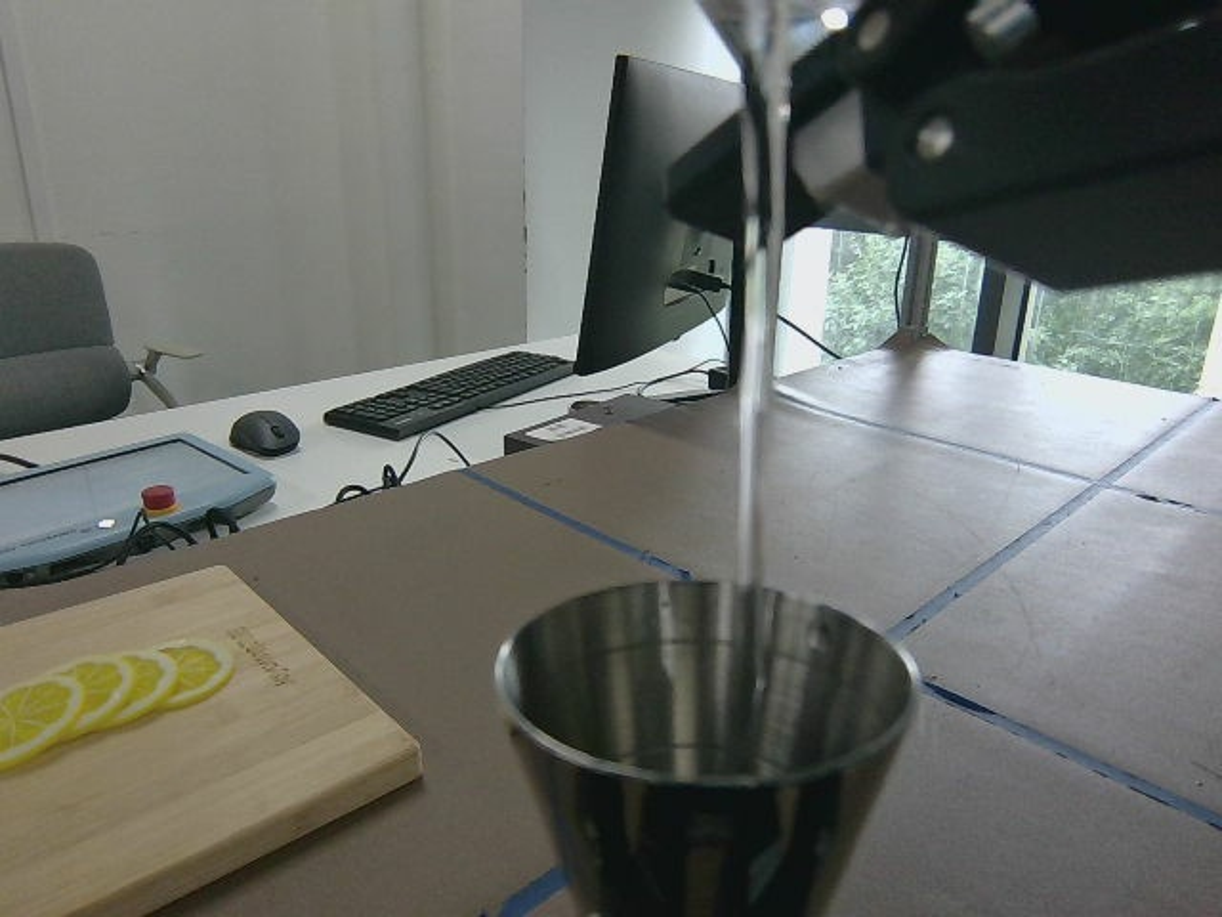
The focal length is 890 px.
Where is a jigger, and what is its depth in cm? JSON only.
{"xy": [707, 730], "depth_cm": 20.1}
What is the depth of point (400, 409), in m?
1.220
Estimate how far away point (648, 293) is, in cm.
102.7
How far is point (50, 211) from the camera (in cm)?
214.3
